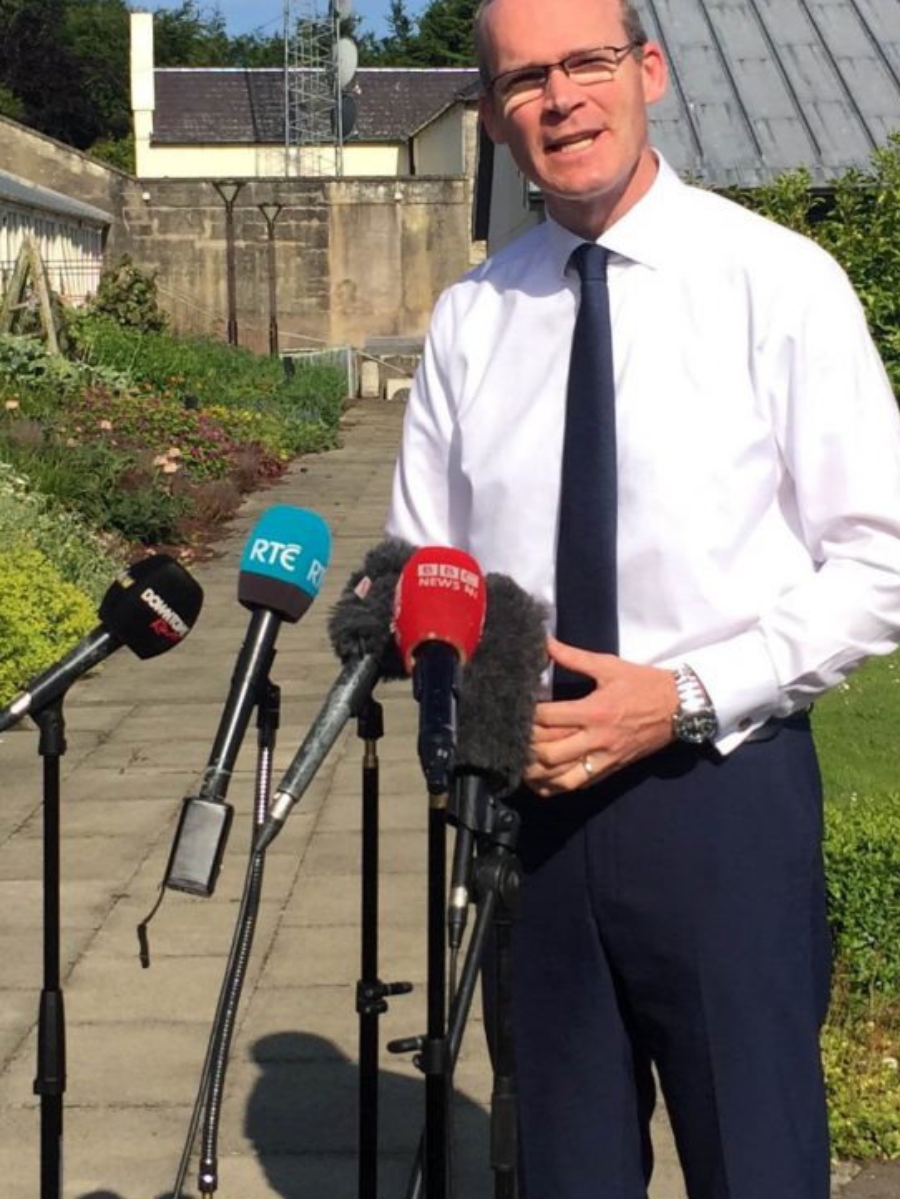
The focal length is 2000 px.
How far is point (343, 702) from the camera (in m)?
2.367
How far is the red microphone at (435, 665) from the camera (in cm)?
216.8
